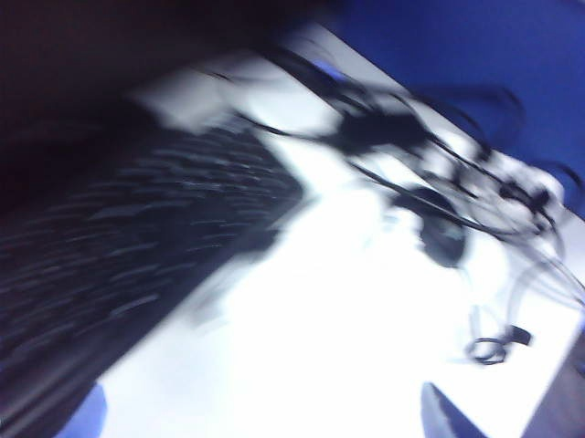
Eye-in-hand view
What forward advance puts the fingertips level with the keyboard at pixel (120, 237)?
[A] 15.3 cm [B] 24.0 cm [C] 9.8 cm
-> B
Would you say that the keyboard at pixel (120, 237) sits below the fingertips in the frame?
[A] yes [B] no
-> B
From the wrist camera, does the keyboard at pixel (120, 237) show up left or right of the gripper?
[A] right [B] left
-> B
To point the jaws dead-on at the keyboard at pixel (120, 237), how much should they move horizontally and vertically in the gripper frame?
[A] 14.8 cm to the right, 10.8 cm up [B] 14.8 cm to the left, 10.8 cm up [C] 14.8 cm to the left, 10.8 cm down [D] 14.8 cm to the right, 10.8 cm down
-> C
